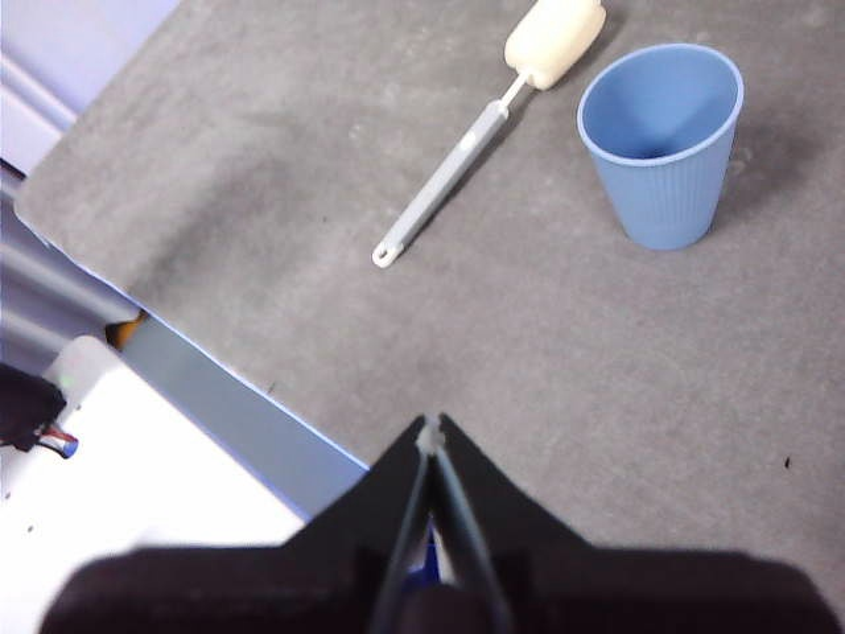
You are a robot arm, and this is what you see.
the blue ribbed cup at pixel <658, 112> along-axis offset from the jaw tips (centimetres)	26
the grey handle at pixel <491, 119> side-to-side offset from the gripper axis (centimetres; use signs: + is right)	5
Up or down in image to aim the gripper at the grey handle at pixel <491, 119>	up
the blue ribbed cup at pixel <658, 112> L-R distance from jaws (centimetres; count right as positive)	13
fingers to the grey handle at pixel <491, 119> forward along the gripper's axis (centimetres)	38
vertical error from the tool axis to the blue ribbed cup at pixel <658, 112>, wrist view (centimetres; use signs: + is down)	-6
